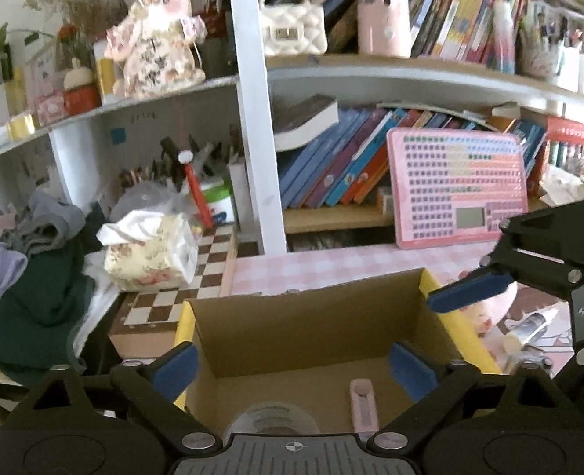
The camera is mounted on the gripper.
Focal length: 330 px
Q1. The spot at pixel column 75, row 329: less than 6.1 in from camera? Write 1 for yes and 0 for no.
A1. 0

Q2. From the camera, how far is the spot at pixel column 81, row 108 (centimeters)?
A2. 49.4 cm

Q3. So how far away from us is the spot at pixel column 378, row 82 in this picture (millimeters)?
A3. 703 mm

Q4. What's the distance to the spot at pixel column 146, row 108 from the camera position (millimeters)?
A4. 730 mm

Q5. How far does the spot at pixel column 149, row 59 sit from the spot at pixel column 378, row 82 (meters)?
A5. 0.519 m

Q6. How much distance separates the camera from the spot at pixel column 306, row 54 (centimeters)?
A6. 45.4 cm

